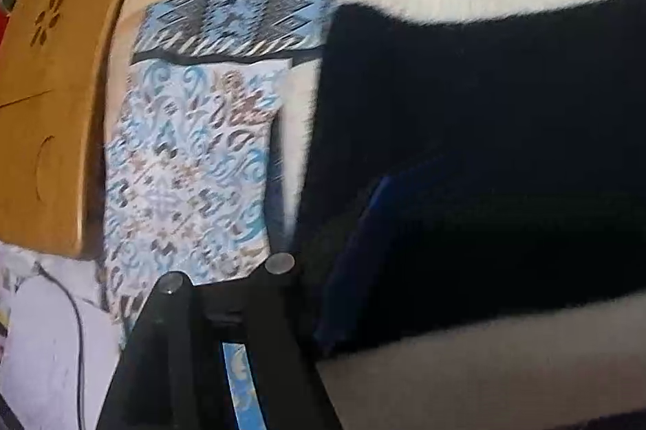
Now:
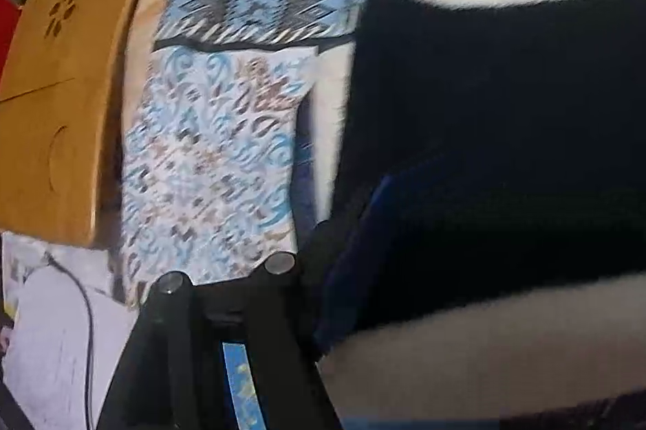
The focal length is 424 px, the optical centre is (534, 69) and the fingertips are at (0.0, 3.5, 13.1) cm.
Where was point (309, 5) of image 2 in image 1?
[285, 16]
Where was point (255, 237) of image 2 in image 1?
[232, 252]
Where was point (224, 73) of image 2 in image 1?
[200, 87]
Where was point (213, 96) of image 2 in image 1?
[190, 109]
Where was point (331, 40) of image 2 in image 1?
[305, 53]
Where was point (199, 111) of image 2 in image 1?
[177, 125]
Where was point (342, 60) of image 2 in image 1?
[310, 73]
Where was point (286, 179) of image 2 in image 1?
[260, 195]
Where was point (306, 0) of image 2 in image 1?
[282, 10]
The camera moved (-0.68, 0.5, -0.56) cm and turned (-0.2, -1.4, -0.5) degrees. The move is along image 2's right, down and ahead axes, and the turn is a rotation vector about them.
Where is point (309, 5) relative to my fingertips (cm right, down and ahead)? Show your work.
Match in image 1: (285, 16)
Lens distortion: too large to triangulate
Estimated depth ≈ 23.8 cm
Right of the camera ≈ -14.1 cm
Down from the camera ≈ -4.0 cm
Offset = (right, down, depth) - fingertips = (-14.1, -4.0, 23.8) - (0.0, 3.5, 13.1) = (-14.1, -7.5, 10.7) cm
Between the fingers? no
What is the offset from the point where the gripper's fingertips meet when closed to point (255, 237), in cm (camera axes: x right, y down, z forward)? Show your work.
Match in image 1: (232, 252)
Lens distortion: too large to triangulate
Estimated depth ≈ 15.8 cm
Right of the camera ≈ -13.3 cm
Down from the camera ≈ 8.0 cm
Offset = (right, down, depth) - fingertips = (-13.3, 8.0, 15.8) - (0.0, 3.5, 13.1) = (-13.3, 4.5, 2.7) cm
Between the fingers? no
